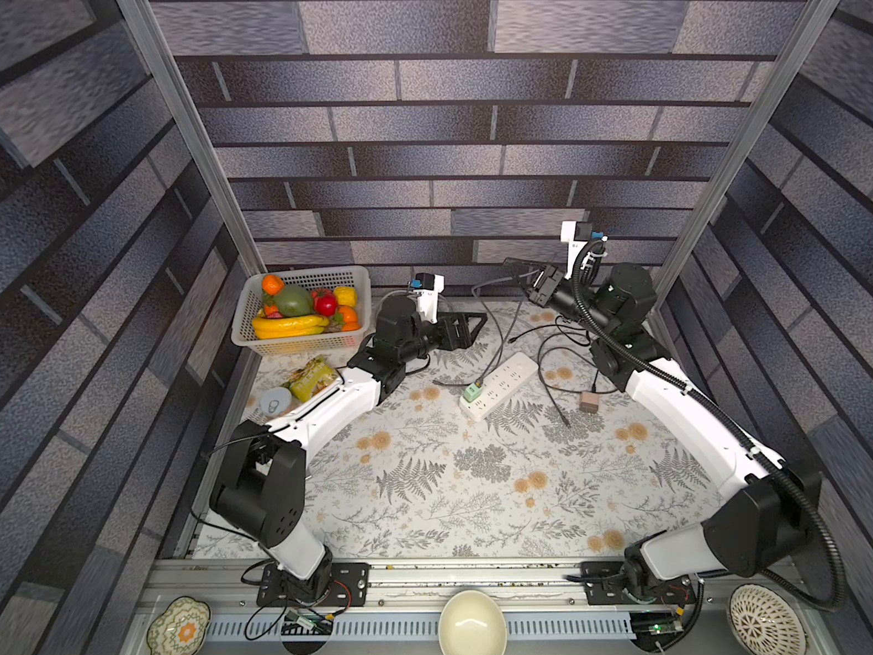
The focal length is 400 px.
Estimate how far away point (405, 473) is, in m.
0.90
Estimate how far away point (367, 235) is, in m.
1.11
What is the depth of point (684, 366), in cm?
114.1
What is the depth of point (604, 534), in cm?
81.4
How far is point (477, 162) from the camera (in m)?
0.95
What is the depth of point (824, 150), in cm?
71.0
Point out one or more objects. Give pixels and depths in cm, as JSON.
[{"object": "green charger plug", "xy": [471, 392], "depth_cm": 94.1}, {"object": "green plastic mango", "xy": [292, 300], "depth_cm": 109.7}, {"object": "orange plastic tangerine", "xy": [272, 284], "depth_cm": 110.9}, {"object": "white power strip", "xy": [521, 366], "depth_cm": 105.5}, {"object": "yellow plastic banana", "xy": [265, 326], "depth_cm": 103.8}, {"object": "pull-tab food can", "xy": [275, 401], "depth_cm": 94.0}]
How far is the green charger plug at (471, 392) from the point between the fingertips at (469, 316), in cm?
21.3
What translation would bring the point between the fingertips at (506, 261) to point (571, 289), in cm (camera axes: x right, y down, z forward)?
9.2, 5.4, -5.6
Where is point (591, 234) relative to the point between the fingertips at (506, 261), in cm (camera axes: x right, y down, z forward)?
12.1, -3.0, -5.9
